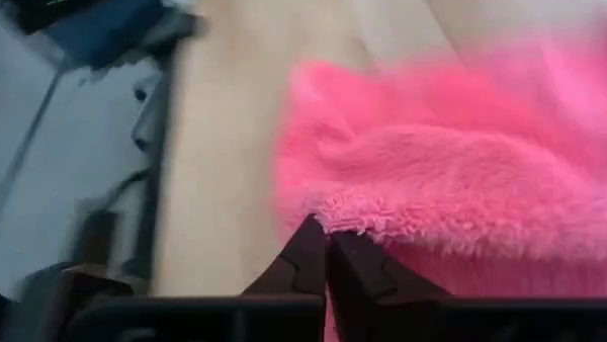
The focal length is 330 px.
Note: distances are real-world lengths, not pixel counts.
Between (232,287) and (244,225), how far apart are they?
0.033 meters

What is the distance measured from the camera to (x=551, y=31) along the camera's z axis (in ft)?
0.563

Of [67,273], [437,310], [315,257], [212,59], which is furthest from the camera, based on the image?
[212,59]

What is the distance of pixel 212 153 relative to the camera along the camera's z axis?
0.218 meters

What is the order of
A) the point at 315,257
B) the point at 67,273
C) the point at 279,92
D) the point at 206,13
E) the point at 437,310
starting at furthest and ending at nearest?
the point at 206,13
the point at 279,92
the point at 67,273
the point at 315,257
the point at 437,310

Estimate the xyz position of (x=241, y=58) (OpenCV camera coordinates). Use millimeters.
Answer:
(-49, -89, 258)

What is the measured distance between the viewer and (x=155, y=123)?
0.842ft

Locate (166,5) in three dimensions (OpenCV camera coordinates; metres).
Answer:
(-0.152, -0.184, 0.358)

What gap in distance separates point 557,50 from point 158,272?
241 millimetres

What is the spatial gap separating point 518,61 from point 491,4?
0.055 metres

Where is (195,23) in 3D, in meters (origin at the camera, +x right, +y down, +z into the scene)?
(-0.103, -0.140, 0.308)

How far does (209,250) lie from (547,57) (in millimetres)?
199

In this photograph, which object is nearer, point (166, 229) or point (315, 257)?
point (315, 257)

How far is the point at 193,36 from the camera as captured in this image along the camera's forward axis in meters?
0.303

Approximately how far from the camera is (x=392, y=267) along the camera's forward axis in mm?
69

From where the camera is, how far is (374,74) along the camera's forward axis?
19.4 cm

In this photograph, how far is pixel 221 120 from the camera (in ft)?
0.755

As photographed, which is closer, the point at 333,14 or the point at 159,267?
the point at 159,267

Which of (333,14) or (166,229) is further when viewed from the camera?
(333,14)

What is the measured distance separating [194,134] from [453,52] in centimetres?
17.5

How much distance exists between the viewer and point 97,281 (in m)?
0.147

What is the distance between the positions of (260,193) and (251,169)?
1.9 centimetres

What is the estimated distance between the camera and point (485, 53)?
0.178 meters
